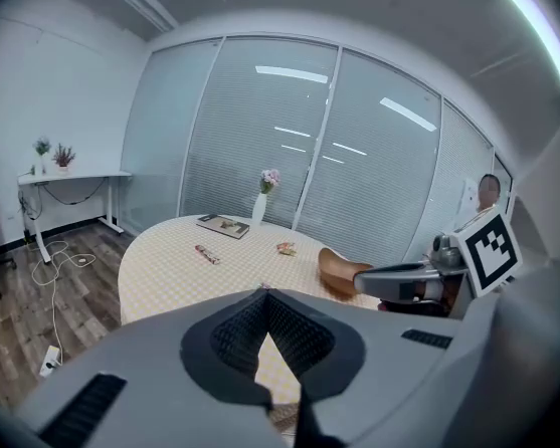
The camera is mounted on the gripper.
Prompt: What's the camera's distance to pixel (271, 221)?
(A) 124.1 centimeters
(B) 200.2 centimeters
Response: A

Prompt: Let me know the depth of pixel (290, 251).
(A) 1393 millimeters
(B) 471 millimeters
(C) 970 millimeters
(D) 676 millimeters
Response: D

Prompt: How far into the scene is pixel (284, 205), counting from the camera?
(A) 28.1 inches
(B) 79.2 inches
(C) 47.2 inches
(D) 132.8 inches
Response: C

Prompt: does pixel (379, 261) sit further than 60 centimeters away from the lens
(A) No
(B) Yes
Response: B

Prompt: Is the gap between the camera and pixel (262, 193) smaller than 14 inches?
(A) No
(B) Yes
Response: A

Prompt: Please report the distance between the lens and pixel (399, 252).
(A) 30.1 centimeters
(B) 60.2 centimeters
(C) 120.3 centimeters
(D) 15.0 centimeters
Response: C

